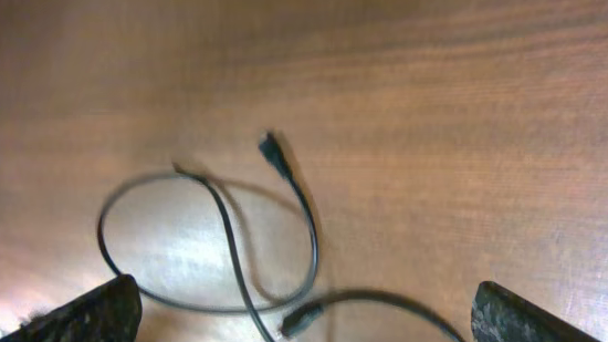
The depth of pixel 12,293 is 25.3 in.
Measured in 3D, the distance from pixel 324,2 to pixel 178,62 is 6.7 in.
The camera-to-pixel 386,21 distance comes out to 10.0 in.
